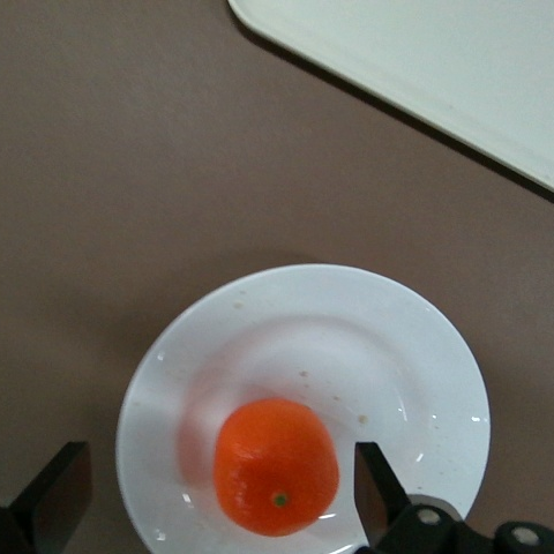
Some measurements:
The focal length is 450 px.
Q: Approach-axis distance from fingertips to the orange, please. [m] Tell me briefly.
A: Approx. 0.059 m.
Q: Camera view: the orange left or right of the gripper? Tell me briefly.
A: Easy: right.
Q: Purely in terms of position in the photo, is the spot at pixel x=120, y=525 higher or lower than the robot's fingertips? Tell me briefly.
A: In the photo, the spot at pixel x=120, y=525 appears lower than the robot's fingertips.
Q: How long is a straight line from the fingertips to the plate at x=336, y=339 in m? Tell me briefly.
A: About 0.132 m straight-line.
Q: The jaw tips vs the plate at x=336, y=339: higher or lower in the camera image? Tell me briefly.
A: In the camera image, the jaw tips appear lower than the plate at x=336, y=339.
